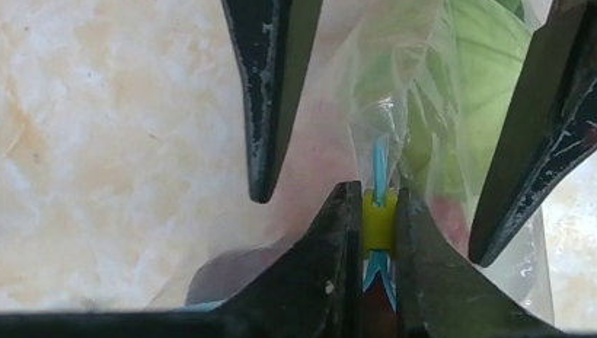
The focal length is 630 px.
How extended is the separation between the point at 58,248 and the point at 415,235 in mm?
378

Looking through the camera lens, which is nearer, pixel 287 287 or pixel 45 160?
pixel 287 287

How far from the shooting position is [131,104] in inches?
16.89

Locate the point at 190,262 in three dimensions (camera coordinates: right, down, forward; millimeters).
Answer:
(-68, 60, 424)

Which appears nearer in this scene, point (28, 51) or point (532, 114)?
point (532, 114)

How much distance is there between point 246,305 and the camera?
0.274 feet

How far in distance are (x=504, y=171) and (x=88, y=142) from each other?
34.6 cm

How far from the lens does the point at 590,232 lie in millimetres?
373

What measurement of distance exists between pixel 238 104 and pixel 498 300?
345mm

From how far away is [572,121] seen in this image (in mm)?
117

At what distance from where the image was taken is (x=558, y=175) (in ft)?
0.427

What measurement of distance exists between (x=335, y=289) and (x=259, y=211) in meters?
0.325

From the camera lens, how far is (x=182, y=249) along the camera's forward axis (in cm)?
42.5

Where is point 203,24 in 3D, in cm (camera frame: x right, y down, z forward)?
(-6.1, -9.5, 41.8)

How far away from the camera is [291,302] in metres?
0.084

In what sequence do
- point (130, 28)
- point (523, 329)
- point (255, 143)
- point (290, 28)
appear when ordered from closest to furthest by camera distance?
point (523, 329), point (290, 28), point (255, 143), point (130, 28)

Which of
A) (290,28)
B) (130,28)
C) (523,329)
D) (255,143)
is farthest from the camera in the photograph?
(130,28)

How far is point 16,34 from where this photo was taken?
44.4cm

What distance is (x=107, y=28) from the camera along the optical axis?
43.1 cm

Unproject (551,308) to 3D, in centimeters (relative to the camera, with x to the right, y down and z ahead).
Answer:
(15.4, 8.5, 37.3)

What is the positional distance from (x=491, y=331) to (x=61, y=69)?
16.43 inches
